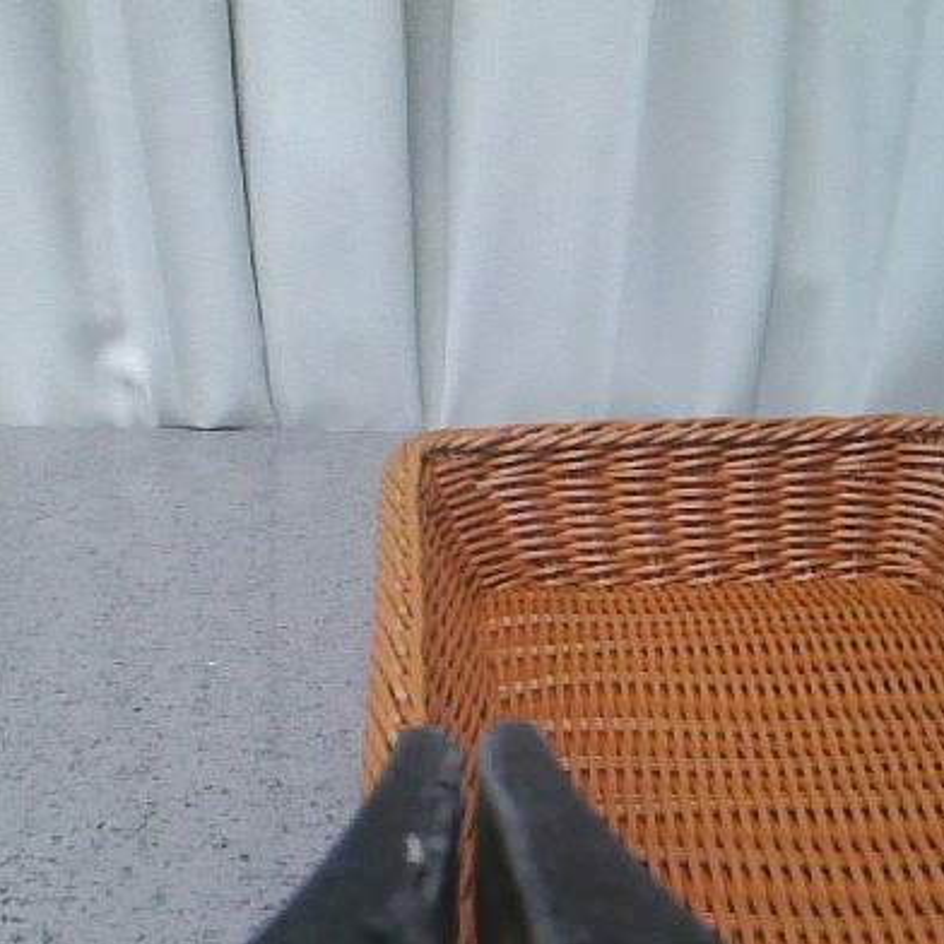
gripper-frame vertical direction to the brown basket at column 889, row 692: Down.
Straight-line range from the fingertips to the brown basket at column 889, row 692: 31 centimetres.
